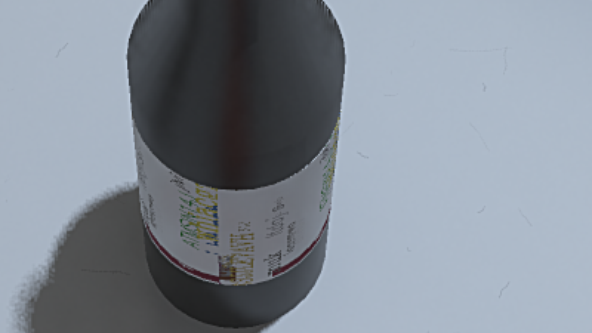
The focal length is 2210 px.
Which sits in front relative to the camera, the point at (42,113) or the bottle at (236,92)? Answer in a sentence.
Of the bottle at (236,92) and the point at (42,113), the one nearer the lens is the bottle at (236,92).

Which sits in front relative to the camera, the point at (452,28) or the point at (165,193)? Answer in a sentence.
Of the point at (165,193) and the point at (452,28), the one nearer the lens is the point at (165,193).

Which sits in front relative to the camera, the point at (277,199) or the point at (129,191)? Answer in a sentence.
Of the point at (129,191) and the point at (277,199), the one nearer the lens is the point at (277,199).

